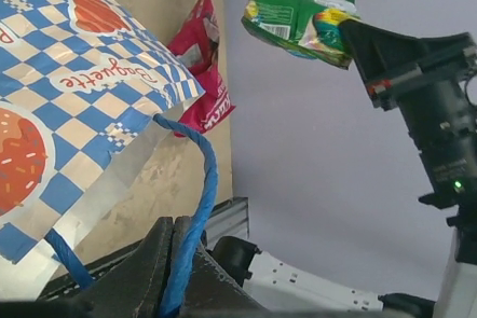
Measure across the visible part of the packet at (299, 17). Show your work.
Real size ≈ 9.9 cm
Edge pixels: (247, 4), (337, 28)
Size in pixels = √((337 − 247)² + (28 − 4)²) = 93 px
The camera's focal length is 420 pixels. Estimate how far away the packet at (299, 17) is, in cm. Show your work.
Distance from the camera = focal length × real size / size in pixels = 420 × 9.9 / 93 = 44.7 cm
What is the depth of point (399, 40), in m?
0.412
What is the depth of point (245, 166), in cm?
96.2
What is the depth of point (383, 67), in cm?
41.7
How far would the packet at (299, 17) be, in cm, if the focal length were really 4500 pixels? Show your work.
Distance from the camera = focal length × real size / size in pixels = 4500 × 9.9 / 93 = 479.0 cm
